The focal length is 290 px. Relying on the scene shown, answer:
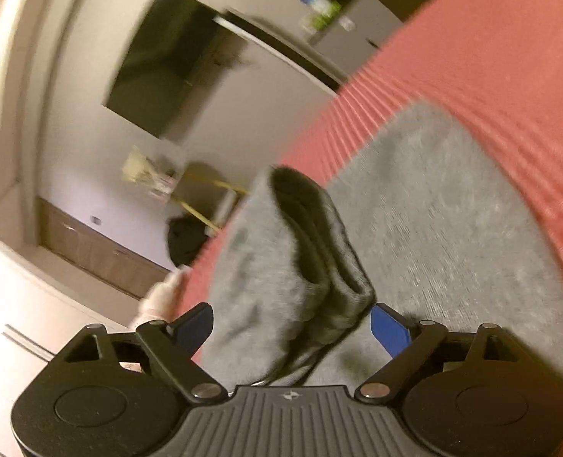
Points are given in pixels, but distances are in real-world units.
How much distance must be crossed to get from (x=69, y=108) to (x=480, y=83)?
2549 mm

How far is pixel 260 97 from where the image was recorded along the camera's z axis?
175.5 centimetres

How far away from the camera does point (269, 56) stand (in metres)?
1.568

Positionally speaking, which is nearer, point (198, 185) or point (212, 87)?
point (212, 87)

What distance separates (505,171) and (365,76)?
36.5 centimetres

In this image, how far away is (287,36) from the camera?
139.3cm

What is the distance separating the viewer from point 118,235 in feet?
8.453

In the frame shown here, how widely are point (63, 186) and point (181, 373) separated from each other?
3024 mm

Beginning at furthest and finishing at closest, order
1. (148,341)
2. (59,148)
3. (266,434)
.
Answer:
(59,148), (148,341), (266,434)

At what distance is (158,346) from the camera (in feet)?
0.247

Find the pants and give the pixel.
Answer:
[460,217]

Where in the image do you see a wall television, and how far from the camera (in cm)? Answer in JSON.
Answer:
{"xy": [164, 60], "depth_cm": 149.5}

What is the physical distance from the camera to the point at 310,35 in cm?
134.4

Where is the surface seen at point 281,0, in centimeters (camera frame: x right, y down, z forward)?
(-1.8, -127.7, 123.5)

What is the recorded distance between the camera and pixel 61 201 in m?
2.306

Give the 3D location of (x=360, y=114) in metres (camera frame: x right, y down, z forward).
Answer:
(0.109, -0.161, 0.372)

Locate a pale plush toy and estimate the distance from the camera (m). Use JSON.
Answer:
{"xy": [160, 294], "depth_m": 0.796}

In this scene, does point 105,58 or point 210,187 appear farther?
point 210,187

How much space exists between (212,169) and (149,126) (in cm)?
59.5

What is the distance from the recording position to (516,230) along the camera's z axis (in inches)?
4.24
